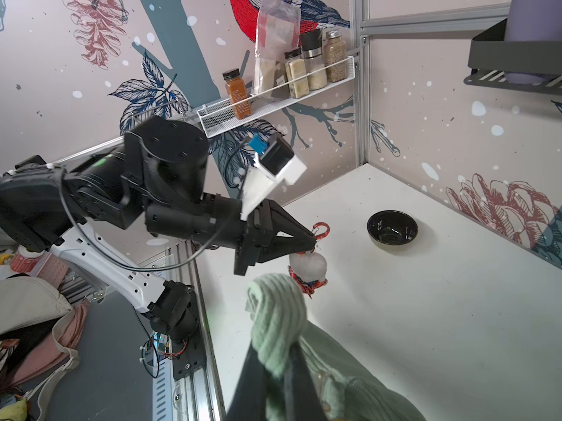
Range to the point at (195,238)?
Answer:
27.0 centimetres
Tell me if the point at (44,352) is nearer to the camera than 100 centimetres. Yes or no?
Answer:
Yes
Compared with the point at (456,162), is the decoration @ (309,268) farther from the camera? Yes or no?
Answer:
No
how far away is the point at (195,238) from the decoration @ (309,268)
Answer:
15.8 centimetres
